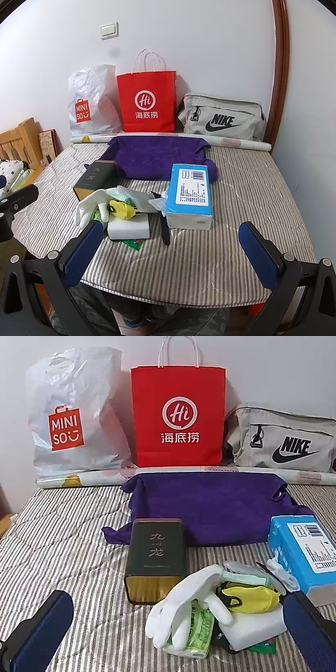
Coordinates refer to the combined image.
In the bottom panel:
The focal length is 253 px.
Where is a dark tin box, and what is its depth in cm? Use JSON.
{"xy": [156, 560], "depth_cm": 31.9}
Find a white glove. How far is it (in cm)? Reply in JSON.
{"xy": [183, 605], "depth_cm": 26.7}
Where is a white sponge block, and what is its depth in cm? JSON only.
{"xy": [255, 630], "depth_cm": 26.2}
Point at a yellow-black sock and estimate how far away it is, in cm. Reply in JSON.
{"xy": [249, 597], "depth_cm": 27.1}
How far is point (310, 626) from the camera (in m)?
0.080
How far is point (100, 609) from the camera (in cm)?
32.4
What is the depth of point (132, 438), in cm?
65.4
